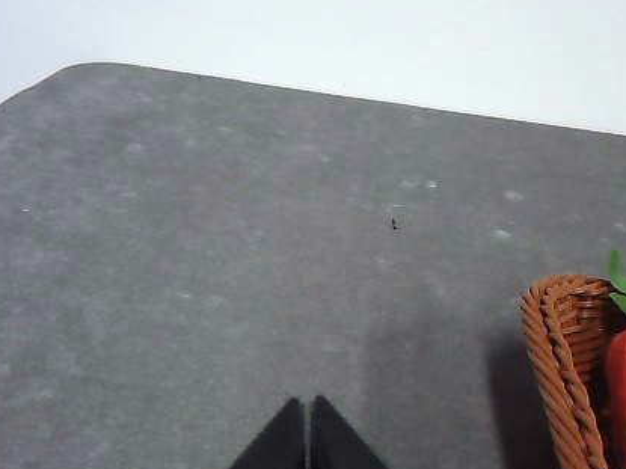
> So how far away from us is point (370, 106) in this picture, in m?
0.736 metres
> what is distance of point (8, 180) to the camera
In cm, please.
48.0 centimetres
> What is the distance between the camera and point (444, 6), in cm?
69.3 centimetres
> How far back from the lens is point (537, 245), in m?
0.489 metres
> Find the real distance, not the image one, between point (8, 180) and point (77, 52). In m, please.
0.320 metres
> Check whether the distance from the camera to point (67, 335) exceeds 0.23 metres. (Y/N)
Y
